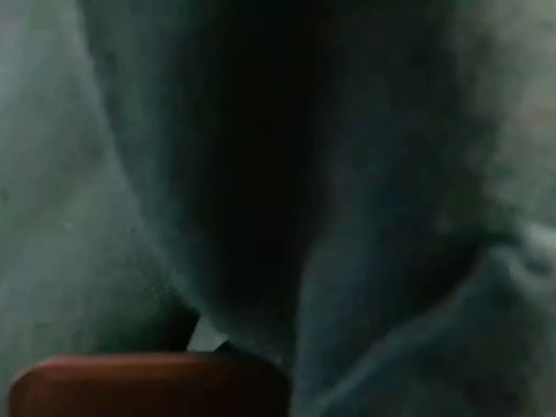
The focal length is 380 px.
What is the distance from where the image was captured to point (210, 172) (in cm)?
6.5

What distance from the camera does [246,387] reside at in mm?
35

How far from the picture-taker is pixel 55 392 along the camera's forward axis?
36 mm

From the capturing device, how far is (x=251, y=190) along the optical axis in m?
0.066

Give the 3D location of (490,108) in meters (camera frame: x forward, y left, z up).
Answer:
(0.050, -0.028, 0.013)

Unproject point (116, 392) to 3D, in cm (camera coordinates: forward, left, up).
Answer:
(3.6, 1.5, -1.7)

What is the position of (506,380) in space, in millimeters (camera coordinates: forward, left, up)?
(35, -22, -16)

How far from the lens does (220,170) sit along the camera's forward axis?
65 mm

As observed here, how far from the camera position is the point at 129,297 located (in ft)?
0.279

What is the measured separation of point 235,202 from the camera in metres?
0.067

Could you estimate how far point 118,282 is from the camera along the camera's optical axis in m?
0.085

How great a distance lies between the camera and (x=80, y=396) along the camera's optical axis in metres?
0.036
